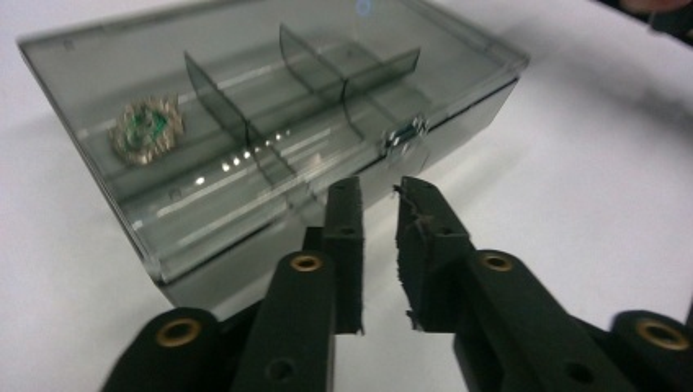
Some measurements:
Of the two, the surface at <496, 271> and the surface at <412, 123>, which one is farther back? The surface at <412, 123>.
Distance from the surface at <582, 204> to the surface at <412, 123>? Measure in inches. 4.9 inches.
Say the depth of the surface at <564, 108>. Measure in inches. 9.9 inches.
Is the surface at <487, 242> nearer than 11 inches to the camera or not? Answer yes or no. Yes.
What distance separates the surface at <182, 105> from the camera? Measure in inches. 7.5 inches.
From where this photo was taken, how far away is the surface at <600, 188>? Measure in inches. 8.2 inches.
